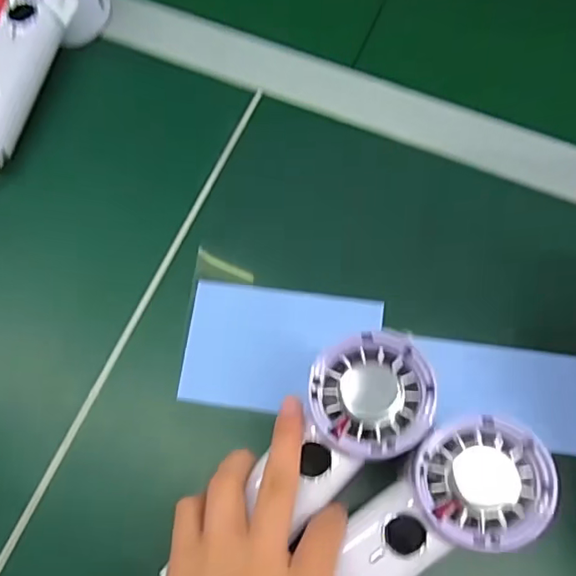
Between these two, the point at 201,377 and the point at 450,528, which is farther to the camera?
the point at 201,377

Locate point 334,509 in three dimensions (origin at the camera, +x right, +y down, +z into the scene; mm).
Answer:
(25, 118, 281)

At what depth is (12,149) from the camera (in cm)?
39.2

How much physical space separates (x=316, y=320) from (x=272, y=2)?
23.09 inches

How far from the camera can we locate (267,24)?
2.671 ft

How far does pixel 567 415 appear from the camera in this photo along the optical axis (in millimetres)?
337

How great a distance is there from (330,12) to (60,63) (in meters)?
0.479

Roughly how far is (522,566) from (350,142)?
34.0 cm

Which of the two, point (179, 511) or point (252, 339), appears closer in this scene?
point (179, 511)

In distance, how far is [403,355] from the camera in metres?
0.287

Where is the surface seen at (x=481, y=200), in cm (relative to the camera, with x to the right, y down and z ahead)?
(14.2, -6.0, 44.8)

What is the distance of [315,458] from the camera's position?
27.5 cm

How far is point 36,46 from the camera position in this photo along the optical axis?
0.398 meters

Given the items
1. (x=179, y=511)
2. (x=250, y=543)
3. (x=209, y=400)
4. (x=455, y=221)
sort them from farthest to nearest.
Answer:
(x=455, y=221) → (x=209, y=400) → (x=179, y=511) → (x=250, y=543)

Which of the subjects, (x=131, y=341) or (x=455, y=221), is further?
(x=455, y=221)

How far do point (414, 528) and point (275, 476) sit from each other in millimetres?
74

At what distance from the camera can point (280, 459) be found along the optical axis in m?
0.267

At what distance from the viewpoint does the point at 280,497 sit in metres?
0.257

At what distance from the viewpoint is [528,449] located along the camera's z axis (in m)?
0.268

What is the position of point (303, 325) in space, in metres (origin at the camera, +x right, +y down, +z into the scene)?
(0.009, 0.027, 0.363)

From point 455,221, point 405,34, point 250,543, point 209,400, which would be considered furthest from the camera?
point 405,34

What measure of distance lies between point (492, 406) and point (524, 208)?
15.7 cm

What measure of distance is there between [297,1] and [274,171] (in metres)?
0.429
